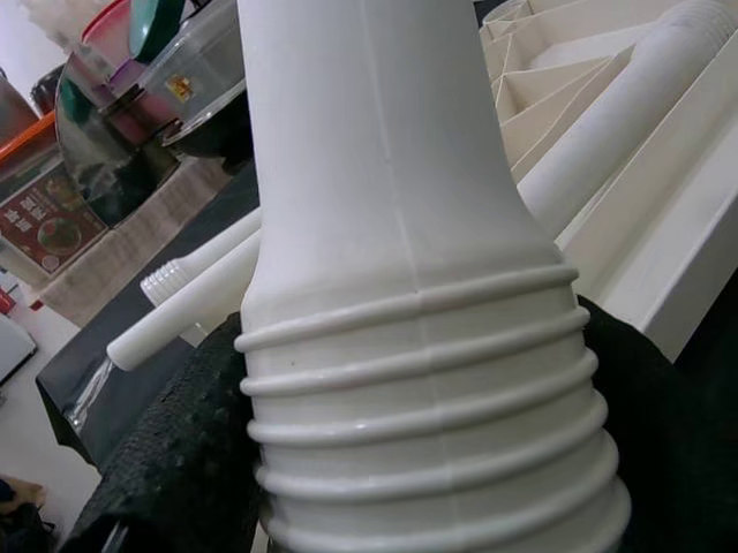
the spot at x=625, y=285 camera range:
18.7 centimetres
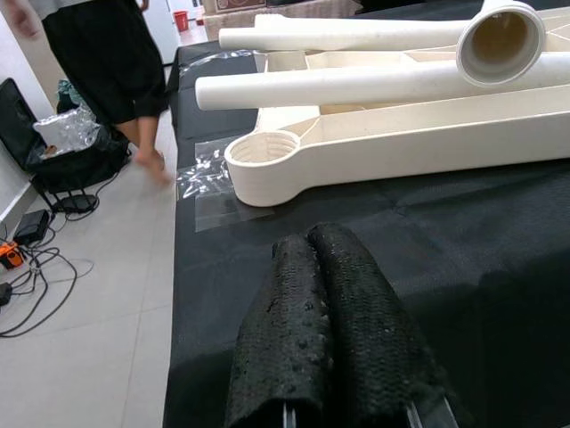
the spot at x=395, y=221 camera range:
21.6 centimetres
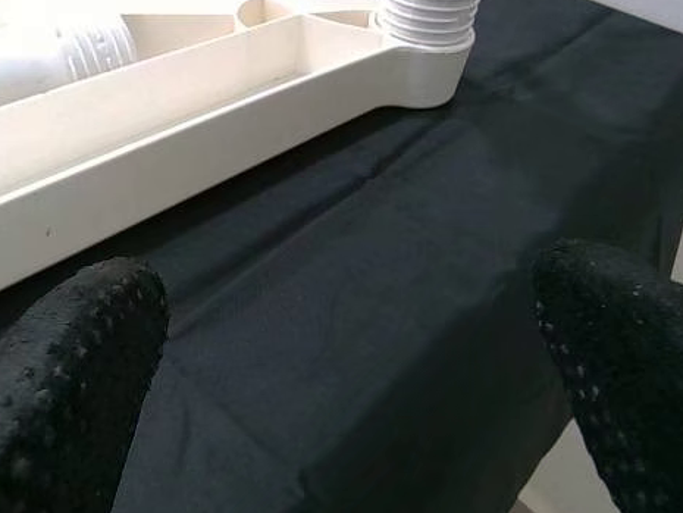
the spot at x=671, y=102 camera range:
37.4 centimetres
